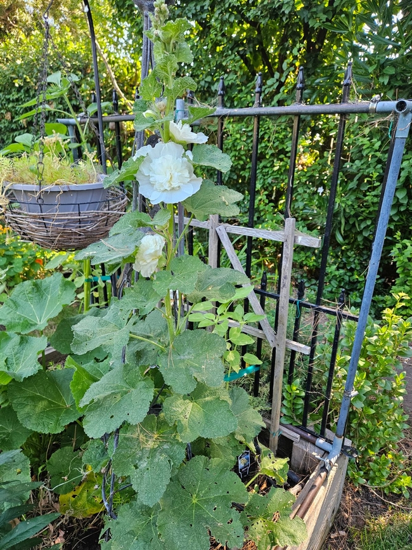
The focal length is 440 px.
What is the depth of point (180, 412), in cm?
99.6
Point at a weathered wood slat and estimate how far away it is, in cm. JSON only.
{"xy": [282, 330], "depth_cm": 150.2}
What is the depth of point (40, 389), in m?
1.352
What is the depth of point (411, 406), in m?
2.048
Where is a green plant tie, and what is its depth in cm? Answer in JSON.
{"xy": [241, 373], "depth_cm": 155.4}
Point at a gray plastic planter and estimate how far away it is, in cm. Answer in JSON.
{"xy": [60, 198], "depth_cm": 124.2}
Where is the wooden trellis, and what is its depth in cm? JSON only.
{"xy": [253, 299], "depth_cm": 158.8}
